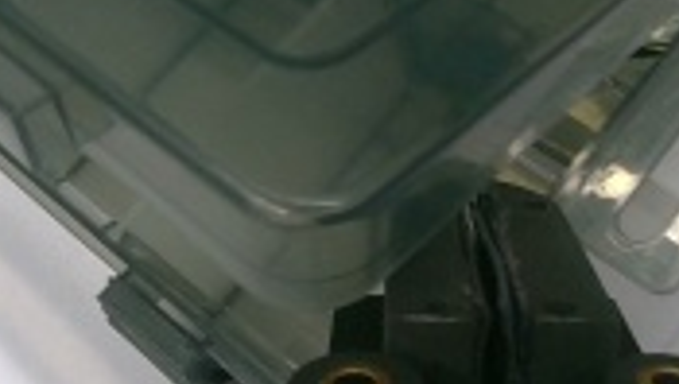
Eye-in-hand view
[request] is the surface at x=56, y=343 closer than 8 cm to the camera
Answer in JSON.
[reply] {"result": false}
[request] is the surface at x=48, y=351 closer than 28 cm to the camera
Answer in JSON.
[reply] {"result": true}
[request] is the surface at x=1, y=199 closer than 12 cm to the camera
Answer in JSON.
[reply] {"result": false}
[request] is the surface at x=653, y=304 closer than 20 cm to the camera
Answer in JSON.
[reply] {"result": true}
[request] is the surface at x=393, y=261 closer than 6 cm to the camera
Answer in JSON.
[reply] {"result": false}
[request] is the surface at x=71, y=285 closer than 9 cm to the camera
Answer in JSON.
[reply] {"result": false}
